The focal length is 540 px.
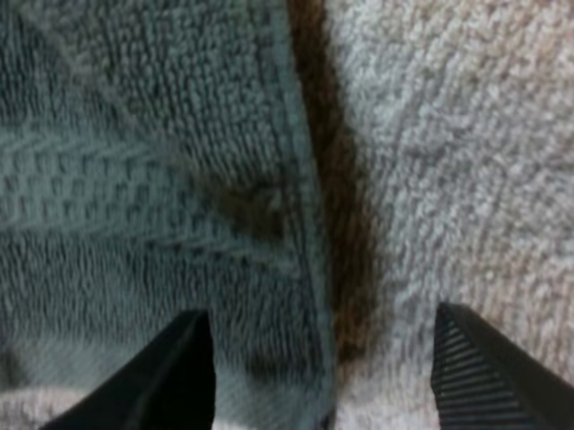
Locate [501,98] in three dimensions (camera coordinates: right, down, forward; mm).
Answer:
(42, -25, 111)

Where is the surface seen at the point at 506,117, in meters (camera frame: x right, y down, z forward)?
(0.043, -0.021, 0.112)

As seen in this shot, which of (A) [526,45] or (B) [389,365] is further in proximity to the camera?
(B) [389,365]

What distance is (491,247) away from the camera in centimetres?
12.1

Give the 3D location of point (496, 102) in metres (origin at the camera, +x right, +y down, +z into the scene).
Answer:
(0.041, -0.025, 0.112)

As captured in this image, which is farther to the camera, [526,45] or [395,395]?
[395,395]

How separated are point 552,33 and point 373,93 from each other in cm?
3.6

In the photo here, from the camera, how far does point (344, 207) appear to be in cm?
12.7

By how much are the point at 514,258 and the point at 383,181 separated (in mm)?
33

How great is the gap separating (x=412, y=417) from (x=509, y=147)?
72 mm

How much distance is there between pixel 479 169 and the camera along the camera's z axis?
11.7 centimetres

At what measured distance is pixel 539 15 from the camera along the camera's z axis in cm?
10.5

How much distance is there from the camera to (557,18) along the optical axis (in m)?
0.105

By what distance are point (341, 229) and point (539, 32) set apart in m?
0.057

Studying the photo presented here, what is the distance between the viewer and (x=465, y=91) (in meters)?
0.113

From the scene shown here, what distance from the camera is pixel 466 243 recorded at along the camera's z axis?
0.401ft

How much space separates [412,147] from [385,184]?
0.41 inches

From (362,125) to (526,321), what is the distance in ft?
0.187

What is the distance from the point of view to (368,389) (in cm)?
14.3

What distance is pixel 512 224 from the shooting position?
0.118 metres
